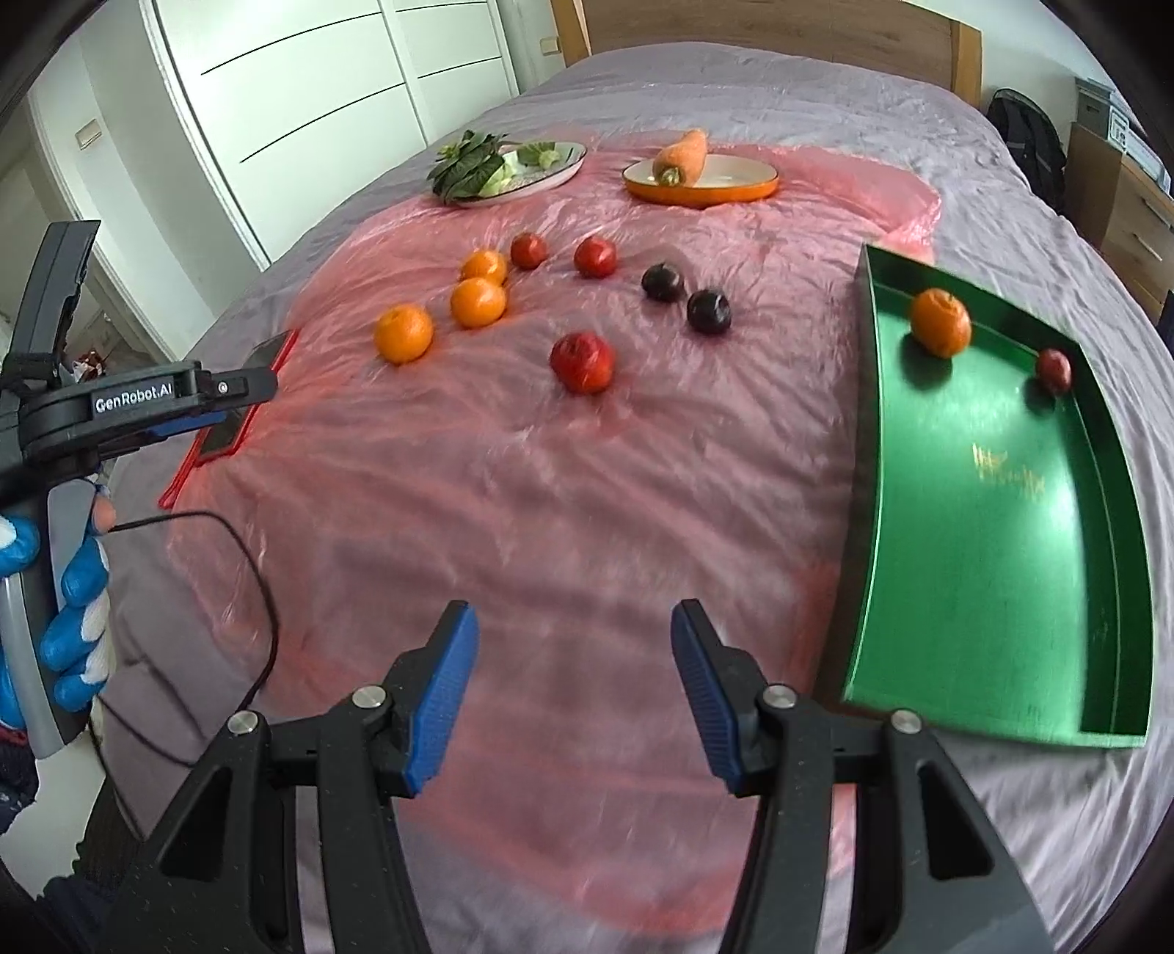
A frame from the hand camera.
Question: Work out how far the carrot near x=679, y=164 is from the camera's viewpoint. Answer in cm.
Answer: Depth: 35.3 centimetres.

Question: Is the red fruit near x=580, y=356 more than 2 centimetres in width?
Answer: Yes

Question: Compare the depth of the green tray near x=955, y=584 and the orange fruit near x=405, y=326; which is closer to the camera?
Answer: The green tray, it seems.

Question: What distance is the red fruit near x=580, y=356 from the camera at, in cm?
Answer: Close to 23.4 centimetres.

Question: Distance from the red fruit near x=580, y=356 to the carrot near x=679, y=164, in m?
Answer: Around 0.297 metres.

